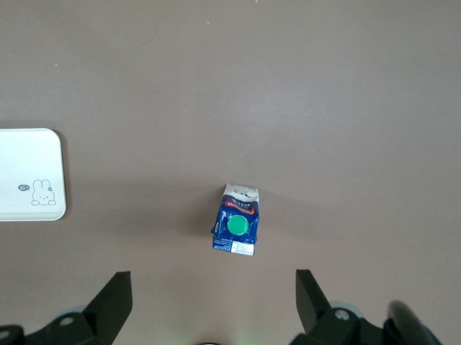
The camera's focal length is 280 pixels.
Operator: How much more forward travel do the fingers need to be level with the green cap? Use a full sentence.
Robot: Depth-wise, along the approach, the green cap lies in front of the fingers by 29.6 cm.
Operator: how far sideways is the green cap from the tool tip
Use a full sentence.
Robot: Measured sideways from the fingers, the position of the green cap is 2.3 cm to the right.
